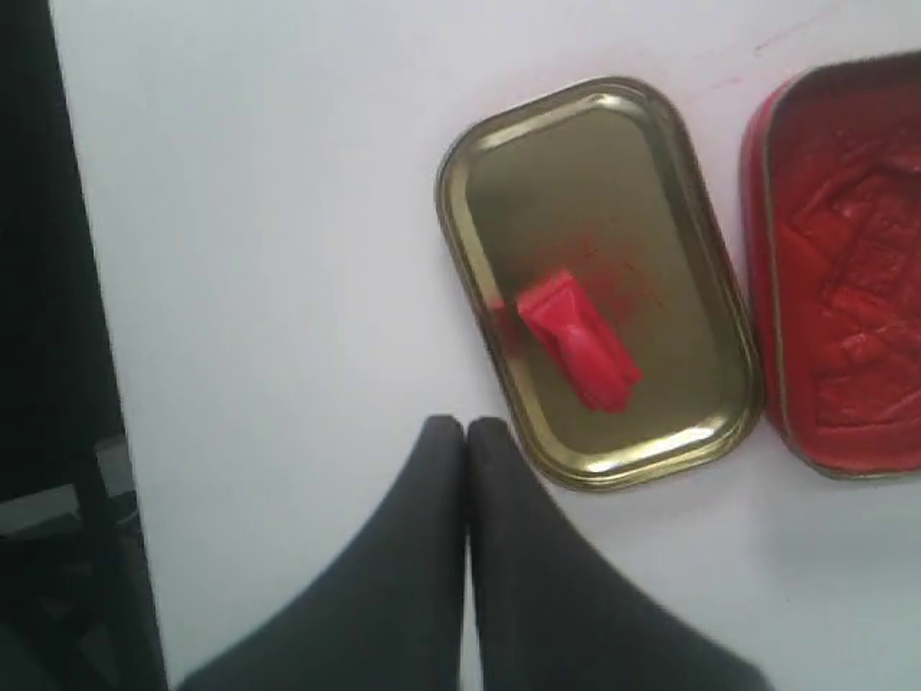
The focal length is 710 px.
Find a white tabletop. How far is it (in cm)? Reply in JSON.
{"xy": [275, 232], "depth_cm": 26.3}
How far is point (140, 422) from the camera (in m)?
0.271
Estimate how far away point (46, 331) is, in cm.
28.9
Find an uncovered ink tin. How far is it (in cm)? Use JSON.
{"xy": [849, 288], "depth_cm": 24.7}
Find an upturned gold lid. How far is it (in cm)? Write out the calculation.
Location: (619, 173)
Opposite edges: (535, 101), (672, 474)
Span in the image = √((672 - 535)² + (474 - 101)²) = 397 px
Physical span ≈ 14.3 cm
Depth = focal length · physical span / span in the image = 710 · 14.3 / 397 = 25.6 cm
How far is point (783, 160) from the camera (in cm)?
24.4
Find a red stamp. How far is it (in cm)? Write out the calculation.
Location: (579, 344)
Opposite edges: (537, 282), (625, 405)
Span in the image = √((625 - 537)² + (405 - 282)²) = 151 px
Physical span ≈ 5.4 cm
Depth = focal length · physical span / span in the image = 710 · 5.4 / 151 = 25.4 cm
